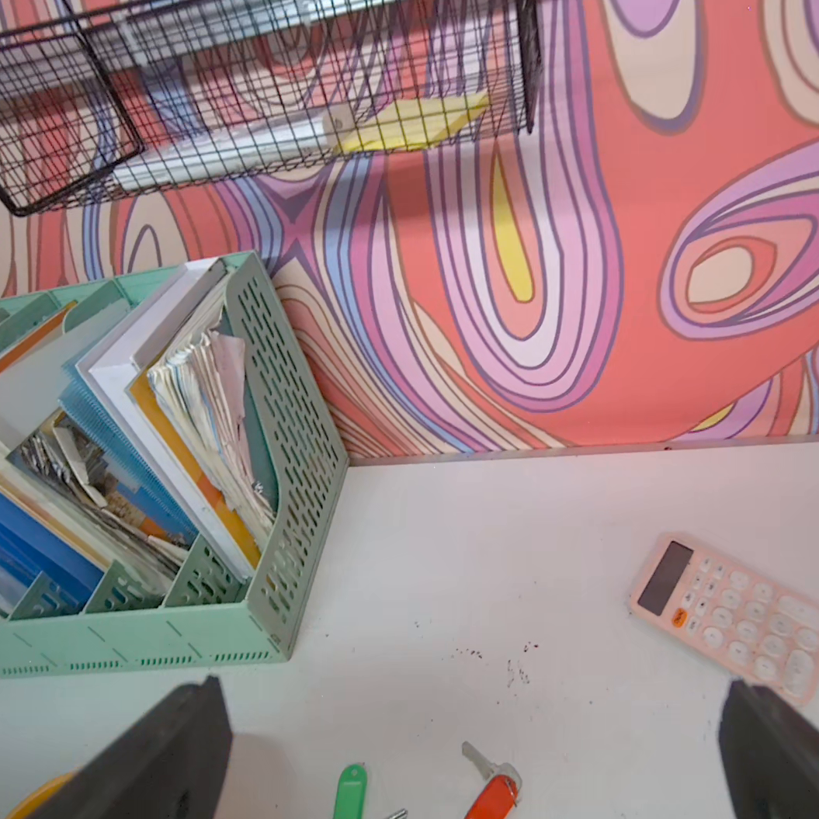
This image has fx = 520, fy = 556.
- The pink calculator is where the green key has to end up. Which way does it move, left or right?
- Right
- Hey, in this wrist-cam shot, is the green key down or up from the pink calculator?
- Down
